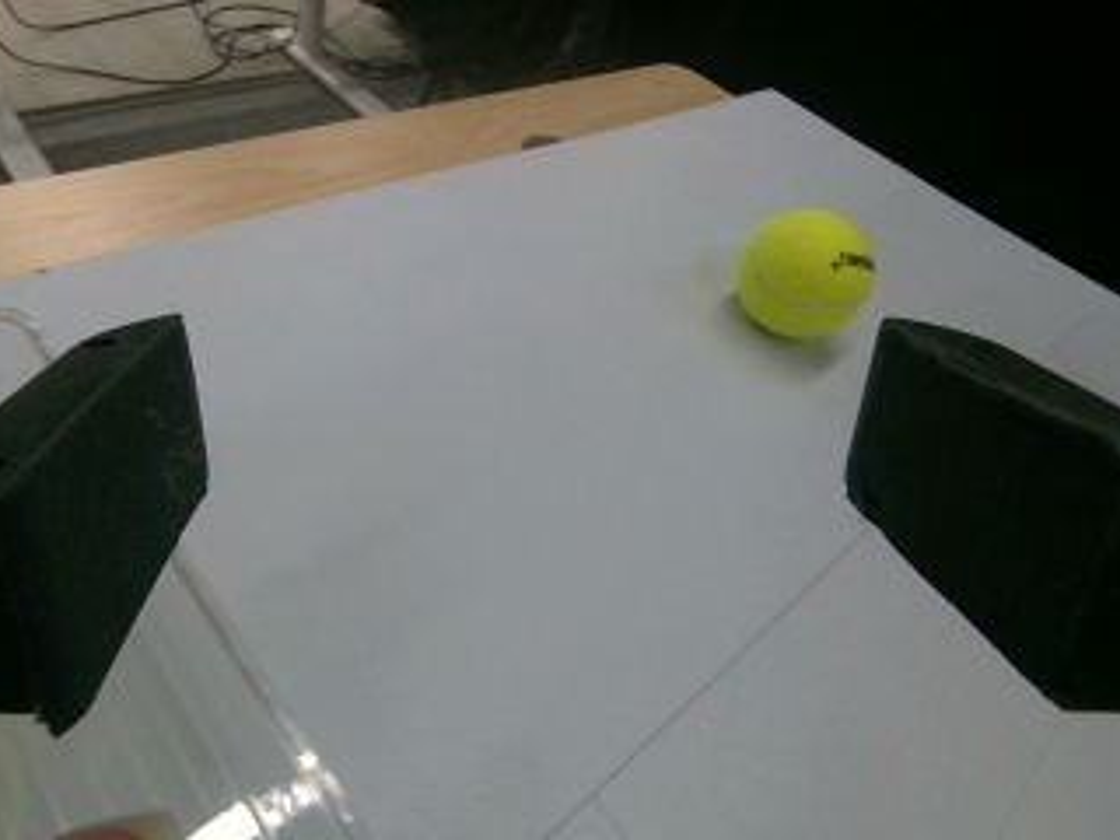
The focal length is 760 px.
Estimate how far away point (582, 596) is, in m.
0.271
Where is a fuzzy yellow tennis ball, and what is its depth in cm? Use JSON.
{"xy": [806, 271], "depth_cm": 36.6}
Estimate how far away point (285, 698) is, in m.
0.225
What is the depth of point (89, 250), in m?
0.377
